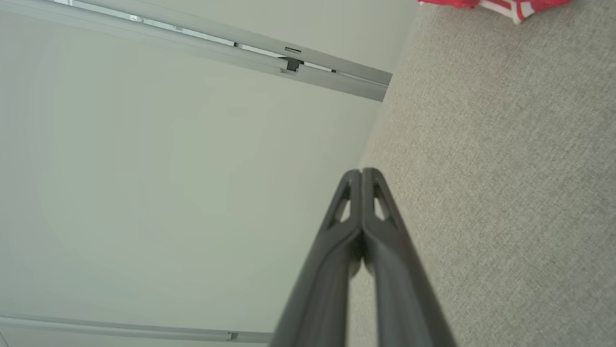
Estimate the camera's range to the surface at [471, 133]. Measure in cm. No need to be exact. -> 21 cm
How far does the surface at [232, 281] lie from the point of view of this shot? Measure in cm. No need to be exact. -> 111 cm
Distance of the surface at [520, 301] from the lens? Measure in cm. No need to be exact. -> 16 cm
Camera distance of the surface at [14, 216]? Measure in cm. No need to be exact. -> 93 cm
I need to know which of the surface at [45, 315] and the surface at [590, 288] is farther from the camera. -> the surface at [45, 315]
